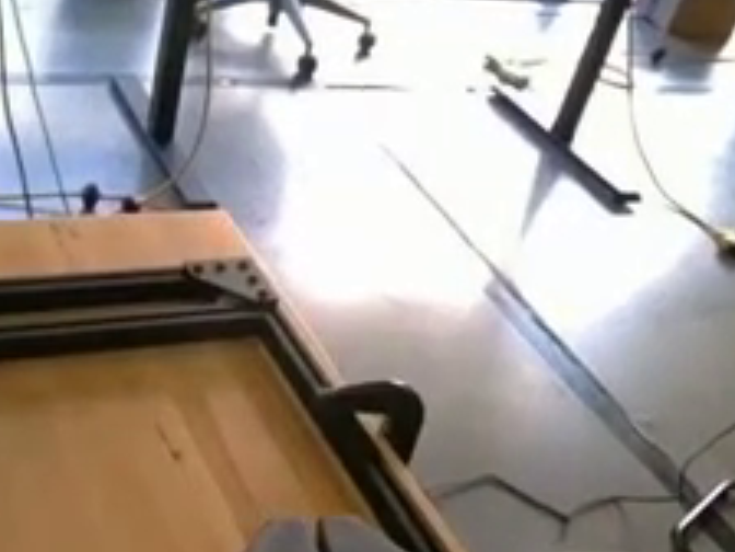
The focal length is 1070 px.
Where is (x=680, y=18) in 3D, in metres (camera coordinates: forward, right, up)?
(5.015, 1.355, 1.123)

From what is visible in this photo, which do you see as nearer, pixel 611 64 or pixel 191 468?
pixel 191 468

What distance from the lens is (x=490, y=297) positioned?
2752mm

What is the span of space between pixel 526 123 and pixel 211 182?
1.323 m

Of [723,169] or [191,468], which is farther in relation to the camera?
[723,169]

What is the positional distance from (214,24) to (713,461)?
7.688 ft

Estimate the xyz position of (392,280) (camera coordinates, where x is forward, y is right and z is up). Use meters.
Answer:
(2.700, 0.052, -0.017)

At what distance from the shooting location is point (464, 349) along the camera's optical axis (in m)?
2.516

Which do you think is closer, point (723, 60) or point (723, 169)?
point (723, 169)

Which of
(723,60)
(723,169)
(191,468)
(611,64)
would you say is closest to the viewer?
(191,468)

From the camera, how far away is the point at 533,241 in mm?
3071

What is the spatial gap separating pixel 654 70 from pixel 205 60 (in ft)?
6.680

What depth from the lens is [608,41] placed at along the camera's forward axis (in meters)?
3.470

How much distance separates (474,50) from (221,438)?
3726 millimetres

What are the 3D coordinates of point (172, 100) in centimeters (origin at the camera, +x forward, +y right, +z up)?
(292.6, -54.4, 47.9)

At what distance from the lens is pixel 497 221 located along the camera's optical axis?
310.9 cm

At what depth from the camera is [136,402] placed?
2.404 ft

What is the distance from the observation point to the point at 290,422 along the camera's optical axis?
758 millimetres

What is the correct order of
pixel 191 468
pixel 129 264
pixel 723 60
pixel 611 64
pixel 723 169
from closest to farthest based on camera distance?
pixel 191 468 < pixel 129 264 < pixel 723 169 < pixel 611 64 < pixel 723 60

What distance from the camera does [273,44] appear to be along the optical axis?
3.801 m

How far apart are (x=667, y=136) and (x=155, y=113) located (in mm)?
1949

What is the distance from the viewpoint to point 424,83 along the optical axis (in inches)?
152.23

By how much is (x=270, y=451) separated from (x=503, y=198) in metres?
2.581
